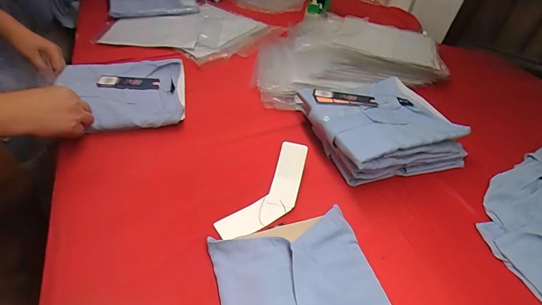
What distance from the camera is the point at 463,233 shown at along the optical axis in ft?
1.67

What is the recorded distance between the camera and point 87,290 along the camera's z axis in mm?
465

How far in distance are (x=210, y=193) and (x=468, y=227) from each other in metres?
0.42

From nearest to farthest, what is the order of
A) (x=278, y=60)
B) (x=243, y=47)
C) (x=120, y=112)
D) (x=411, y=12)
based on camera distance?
(x=120, y=112) → (x=278, y=60) → (x=243, y=47) → (x=411, y=12)

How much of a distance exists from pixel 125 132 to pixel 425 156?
0.57 metres

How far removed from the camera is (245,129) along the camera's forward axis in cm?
65.2

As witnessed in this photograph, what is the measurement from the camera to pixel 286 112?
0.70 meters

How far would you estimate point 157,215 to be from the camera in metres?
0.51

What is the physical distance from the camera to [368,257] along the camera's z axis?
48.4 centimetres

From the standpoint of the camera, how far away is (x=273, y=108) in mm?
710

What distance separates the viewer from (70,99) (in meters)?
0.53

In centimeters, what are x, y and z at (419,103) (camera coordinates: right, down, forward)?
(29.6, -9.7, 64.0)

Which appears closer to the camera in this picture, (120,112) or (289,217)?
(289,217)

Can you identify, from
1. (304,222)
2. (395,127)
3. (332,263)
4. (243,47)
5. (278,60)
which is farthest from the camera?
(243,47)

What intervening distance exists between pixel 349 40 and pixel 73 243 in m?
0.77

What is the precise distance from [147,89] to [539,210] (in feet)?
2.51

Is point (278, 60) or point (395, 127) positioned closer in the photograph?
point (395, 127)

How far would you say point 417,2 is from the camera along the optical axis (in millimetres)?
1121

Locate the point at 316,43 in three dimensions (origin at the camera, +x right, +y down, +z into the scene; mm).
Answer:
(116, -278, 823)

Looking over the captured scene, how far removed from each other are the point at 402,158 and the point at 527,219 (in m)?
0.21

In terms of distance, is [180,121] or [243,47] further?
[243,47]

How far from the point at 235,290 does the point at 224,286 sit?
1.6 cm

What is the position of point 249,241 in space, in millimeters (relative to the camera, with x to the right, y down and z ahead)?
(-31, 128, 463)
